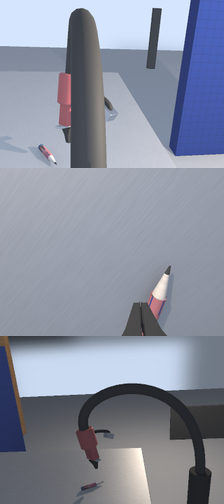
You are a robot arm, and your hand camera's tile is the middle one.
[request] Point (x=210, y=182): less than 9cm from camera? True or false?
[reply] False.
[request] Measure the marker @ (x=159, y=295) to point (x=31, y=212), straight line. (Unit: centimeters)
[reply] 13.5cm.
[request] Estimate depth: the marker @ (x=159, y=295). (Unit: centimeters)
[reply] 18.4cm.
